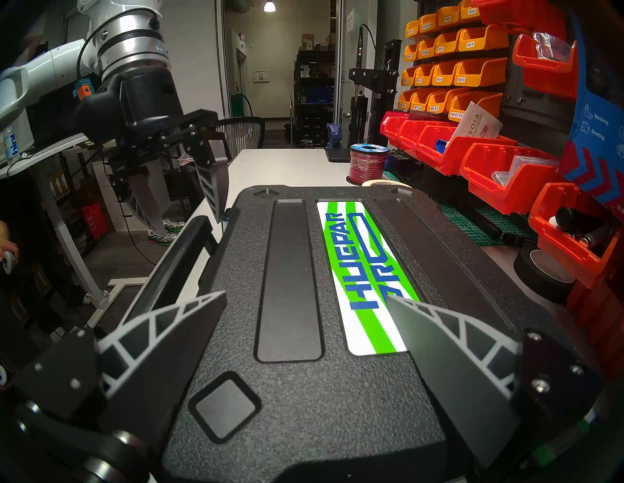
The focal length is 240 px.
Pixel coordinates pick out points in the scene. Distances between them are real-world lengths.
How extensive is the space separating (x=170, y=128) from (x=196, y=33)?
386.9cm

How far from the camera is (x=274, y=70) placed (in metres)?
4.381

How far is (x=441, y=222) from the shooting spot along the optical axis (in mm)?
184

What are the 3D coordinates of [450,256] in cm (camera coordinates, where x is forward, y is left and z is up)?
(14.7, -9.3, -1.1)

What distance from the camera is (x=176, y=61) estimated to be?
280.6cm

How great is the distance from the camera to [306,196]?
22.3 centimetres

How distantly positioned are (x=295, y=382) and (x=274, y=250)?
0.271ft

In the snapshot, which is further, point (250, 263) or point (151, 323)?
point (250, 263)

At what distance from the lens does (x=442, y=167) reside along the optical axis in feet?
1.303

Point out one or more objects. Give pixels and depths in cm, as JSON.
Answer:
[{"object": "lid", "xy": [305, 296], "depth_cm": 11.8}]

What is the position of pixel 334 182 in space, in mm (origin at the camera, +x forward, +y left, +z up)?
(606, -68, 148)

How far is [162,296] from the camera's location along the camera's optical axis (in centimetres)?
12.6

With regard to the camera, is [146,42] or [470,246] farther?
[146,42]

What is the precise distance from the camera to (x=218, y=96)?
3115mm

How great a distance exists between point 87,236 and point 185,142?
2.440m

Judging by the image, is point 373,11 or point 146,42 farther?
point 373,11

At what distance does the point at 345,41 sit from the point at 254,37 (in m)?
3.555

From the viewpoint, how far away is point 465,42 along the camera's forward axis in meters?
0.391
